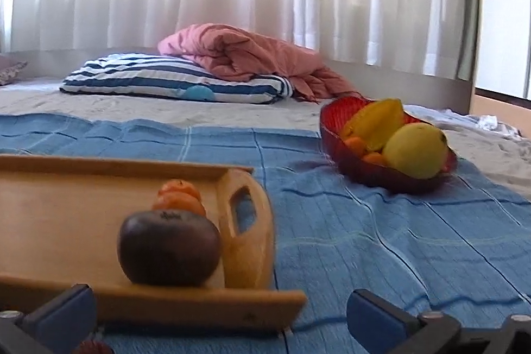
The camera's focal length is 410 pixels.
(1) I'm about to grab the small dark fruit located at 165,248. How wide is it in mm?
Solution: 61 millimetres.
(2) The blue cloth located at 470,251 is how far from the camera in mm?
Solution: 327 millimetres.
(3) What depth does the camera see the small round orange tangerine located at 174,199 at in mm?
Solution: 299 millimetres.
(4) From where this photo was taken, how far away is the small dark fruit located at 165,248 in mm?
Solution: 223 millimetres.
